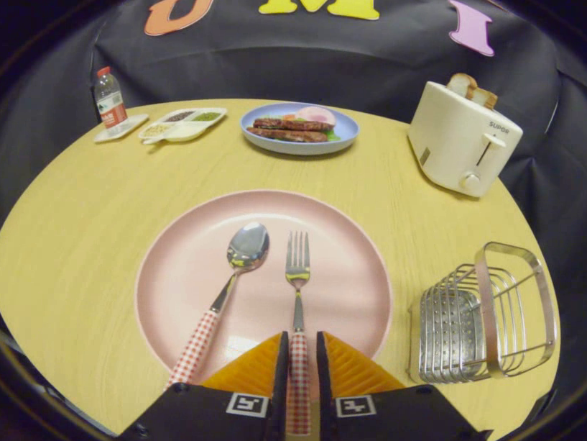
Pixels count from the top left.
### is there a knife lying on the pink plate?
no, there's no knife on the pink plate.

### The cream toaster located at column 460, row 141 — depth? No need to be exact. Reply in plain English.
It's roughly 23 centimeters from the lens.

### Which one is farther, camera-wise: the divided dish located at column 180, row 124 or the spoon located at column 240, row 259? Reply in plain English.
The divided dish is deeper.

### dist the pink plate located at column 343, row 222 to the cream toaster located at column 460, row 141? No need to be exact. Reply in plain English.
Around 22 centimeters, point to point.

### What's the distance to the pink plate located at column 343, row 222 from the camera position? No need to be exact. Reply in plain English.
It's about 20 centimeters away.

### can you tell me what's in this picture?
a gripper with orange fingers reaches over a pink plate holding a spoon and fork, on a light wooden table with a toaster, a metal wire basket, a dish of food, a small sectioned tray and a bottle, against a dark cloth with colorful letters.

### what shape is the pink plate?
the pink plate is round.

